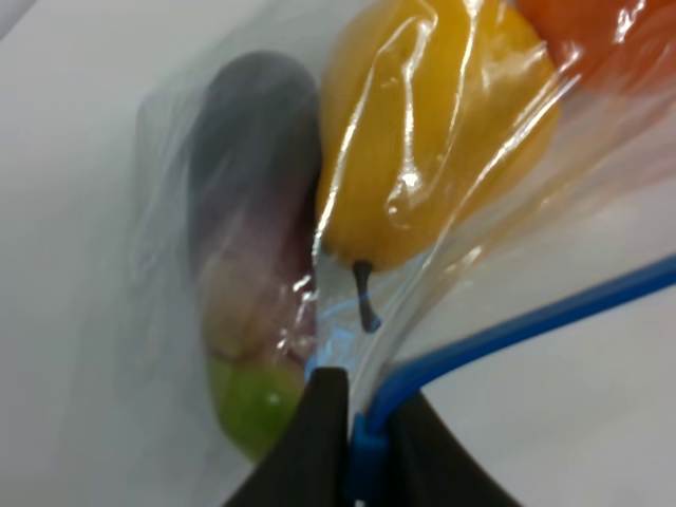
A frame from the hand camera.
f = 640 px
Please tell me the depth of the point at [166, 390] as seen from the camera. Answer in a sentence.
The range from the camera to the point at [166, 390] is 227 mm.

Please tell me the depth of the point at [111, 170] as seen from the camera. Answer in a sentence.
The range from the camera to the point at [111, 170] is 264 mm.

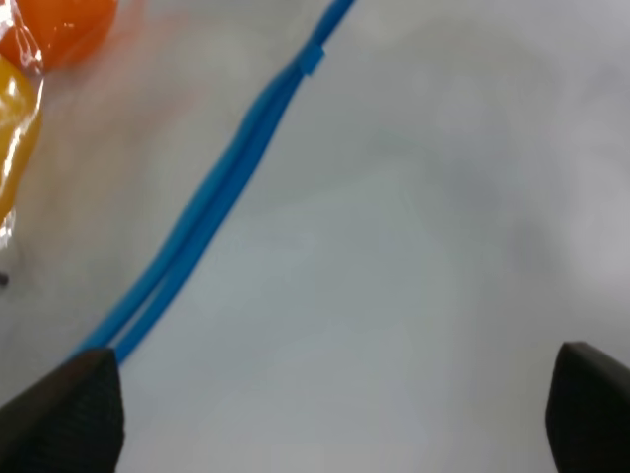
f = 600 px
Please tell me the depth of the strip at [217, 197] as seen from the camera. Answer in a sentence.
The range from the camera to the strip at [217, 197] is 296 mm.

Please tell me the depth of the point at [434, 60] as seen from the camera. Answer in a sentence.
The range from the camera to the point at [434, 60] is 324 mm.

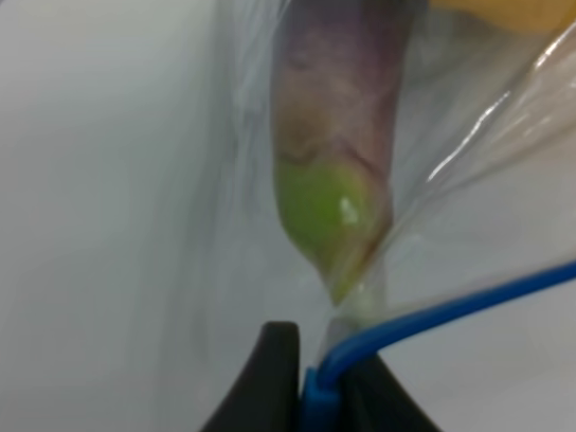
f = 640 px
Please tell me the depth of the point at [411, 409] as seen from the camera. Answer in a sentence.
The range from the camera to the point at [411, 409] is 91 mm.

Please tell me the depth of the point at [441, 398] as seen from the camera. Answer in a sentence.
The range from the camera to the point at [441, 398] is 189 mm.

